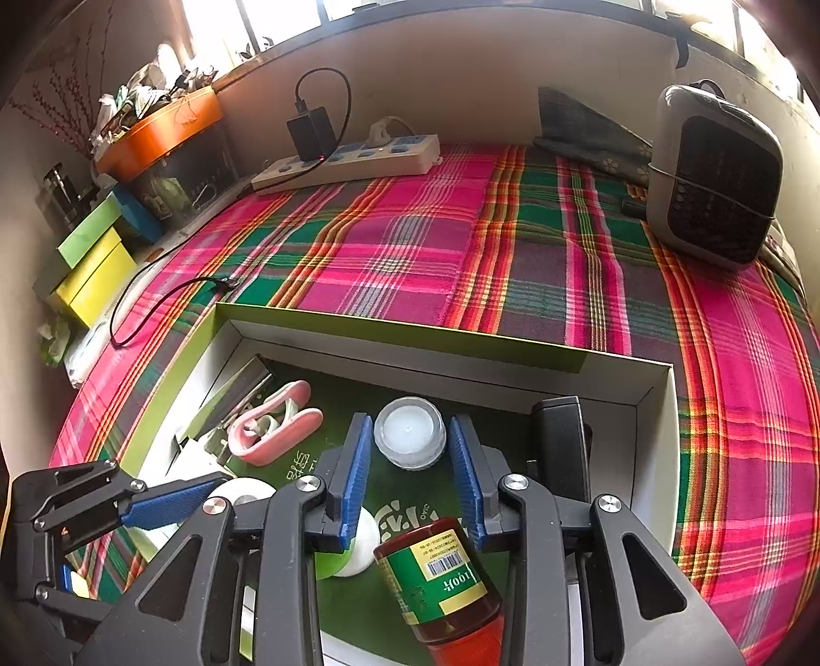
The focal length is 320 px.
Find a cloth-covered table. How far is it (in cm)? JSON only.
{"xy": [410, 241], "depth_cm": 22.2}
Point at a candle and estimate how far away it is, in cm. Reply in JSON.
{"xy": [409, 433], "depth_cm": 11.6}
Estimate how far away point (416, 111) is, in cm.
33.0
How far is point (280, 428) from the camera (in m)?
0.128
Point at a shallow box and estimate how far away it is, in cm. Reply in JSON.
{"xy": [605, 361], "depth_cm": 10.1}
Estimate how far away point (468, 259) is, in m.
0.200
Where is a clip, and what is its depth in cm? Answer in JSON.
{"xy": [272, 433], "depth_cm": 12.8}
